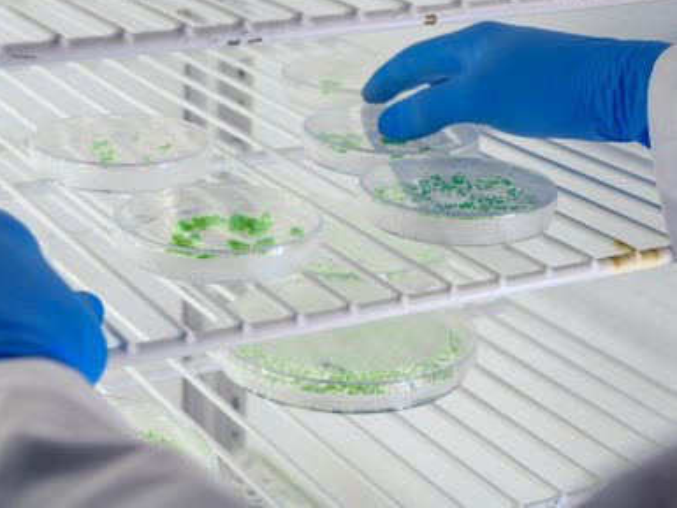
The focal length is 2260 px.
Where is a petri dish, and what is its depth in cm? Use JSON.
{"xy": [359, 364], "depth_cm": 100.2}
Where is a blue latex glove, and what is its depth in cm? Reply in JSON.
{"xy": [521, 83], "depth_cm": 97.8}
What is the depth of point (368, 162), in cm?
99.3
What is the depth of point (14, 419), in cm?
69.2
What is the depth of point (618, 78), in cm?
95.2
